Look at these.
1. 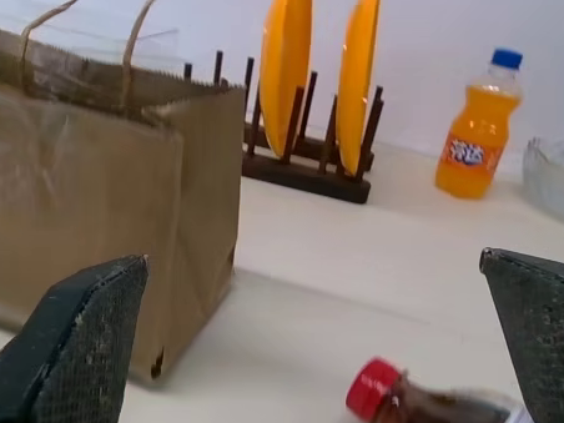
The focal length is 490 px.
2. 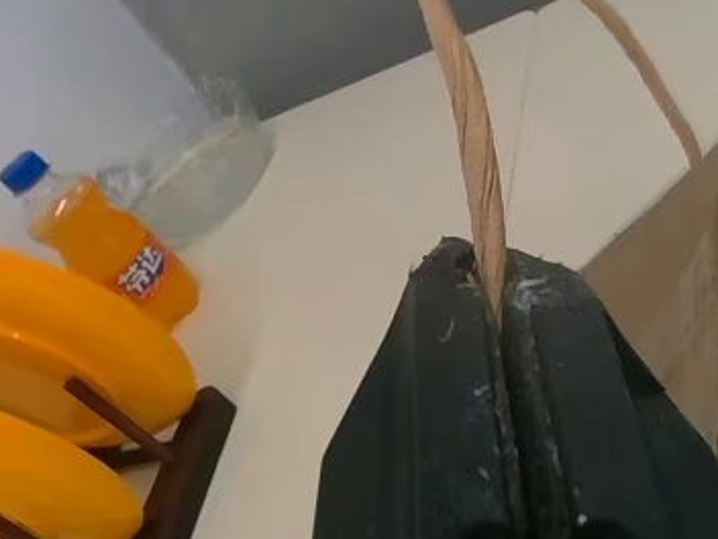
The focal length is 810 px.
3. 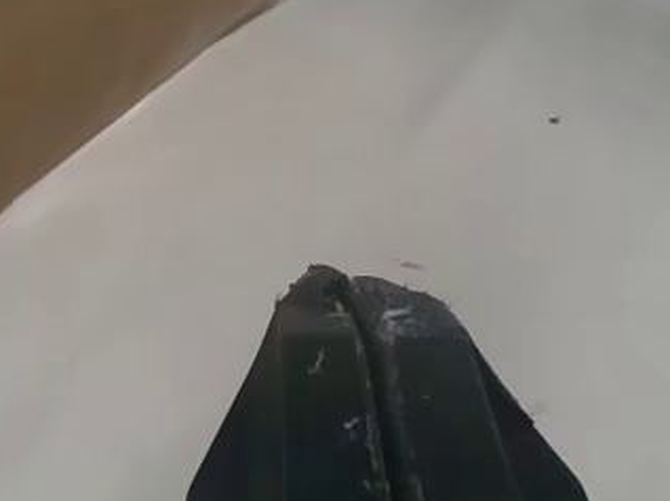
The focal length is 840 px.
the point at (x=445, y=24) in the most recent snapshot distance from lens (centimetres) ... 33
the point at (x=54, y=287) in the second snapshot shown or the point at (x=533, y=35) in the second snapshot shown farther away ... point at (x=533, y=35) in the second snapshot shown
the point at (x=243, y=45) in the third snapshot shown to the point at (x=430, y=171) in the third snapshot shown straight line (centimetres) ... 9
